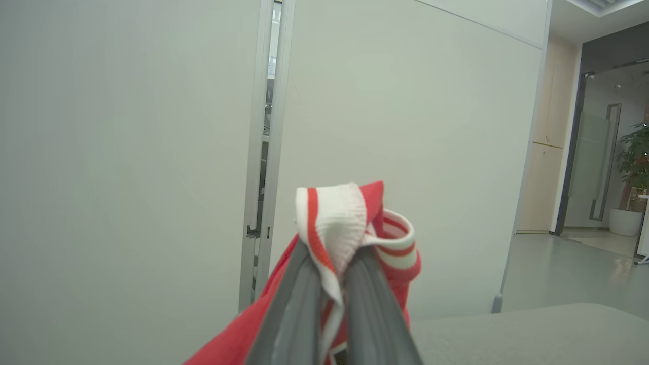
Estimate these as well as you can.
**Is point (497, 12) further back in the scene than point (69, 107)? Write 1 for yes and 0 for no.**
1

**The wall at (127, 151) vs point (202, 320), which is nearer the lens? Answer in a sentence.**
In the depth comparison of the wall at (127, 151) and point (202, 320), the closer one is the wall at (127, 151).

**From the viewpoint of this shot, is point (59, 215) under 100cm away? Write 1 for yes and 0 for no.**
1

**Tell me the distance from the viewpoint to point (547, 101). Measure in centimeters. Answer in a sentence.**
From where the picture was taken, point (547, 101) is about 282cm away.

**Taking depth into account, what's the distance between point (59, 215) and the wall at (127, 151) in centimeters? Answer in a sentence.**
A straight line from point (59, 215) to the wall at (127, 151) would be 22cm long.

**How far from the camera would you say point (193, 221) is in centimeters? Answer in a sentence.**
The distance between the lens and point (193, 221) is 66cm.

